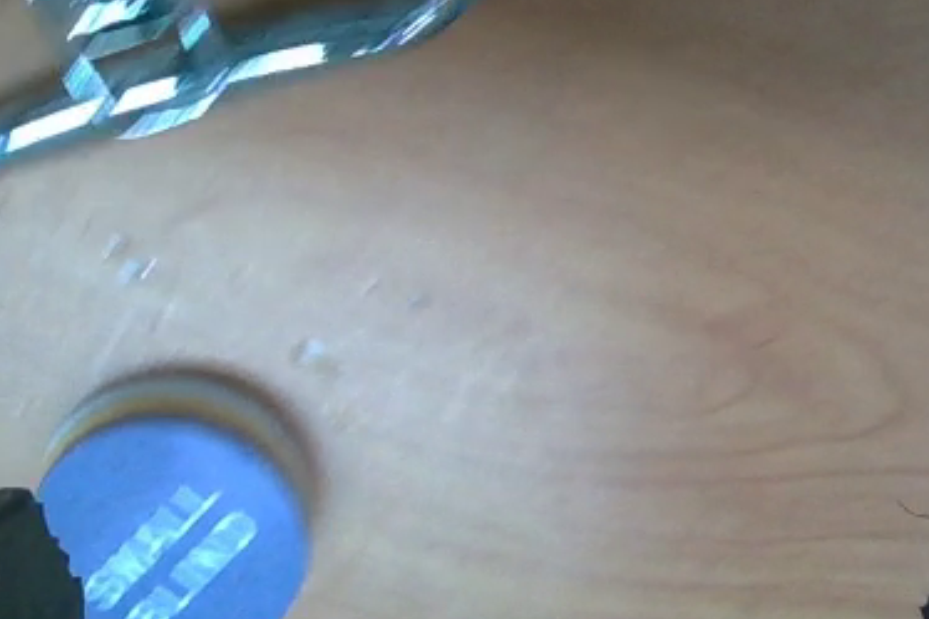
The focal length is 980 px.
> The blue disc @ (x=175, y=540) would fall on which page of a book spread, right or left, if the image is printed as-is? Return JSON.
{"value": "left"}
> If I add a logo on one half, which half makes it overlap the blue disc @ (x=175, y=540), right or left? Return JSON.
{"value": "left"}
